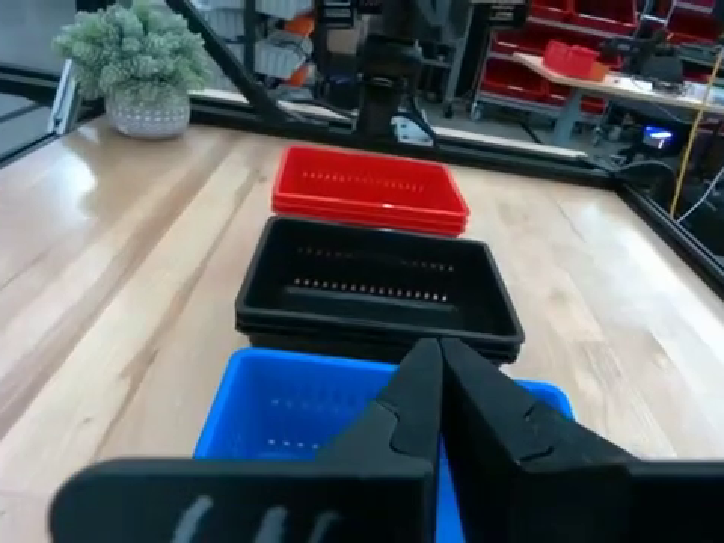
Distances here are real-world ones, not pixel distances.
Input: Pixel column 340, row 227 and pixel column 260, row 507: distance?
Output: Between pixel column 340, row 227 and pixel column 260, row 507, the distance is 12.1 inches.
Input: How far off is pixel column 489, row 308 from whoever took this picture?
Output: The estimated depth of pixel column 489, row 308 from the camera is 12.2 inches.
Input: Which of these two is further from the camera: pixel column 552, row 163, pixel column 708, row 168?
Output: Between pixel column 552, row 163 and pixel column 708, row 168, the object deeper in the scene is pixel column 708, row 168.
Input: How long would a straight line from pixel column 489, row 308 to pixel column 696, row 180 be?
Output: The segment joining pixel column 489, row 308 and pixel column 696, row 180 has a length of 143.1 inches.
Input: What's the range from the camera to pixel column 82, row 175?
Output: Pixel column 82, row 175 is at a depth of 19.7 inches.
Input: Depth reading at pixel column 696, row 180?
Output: The camera's distance to pixel column 696, row 180 comes out to 124.2 inches.
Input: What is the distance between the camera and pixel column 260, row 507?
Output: In camera coordinates, pixel column 260, row 507 has a depth of 1.4 inches.
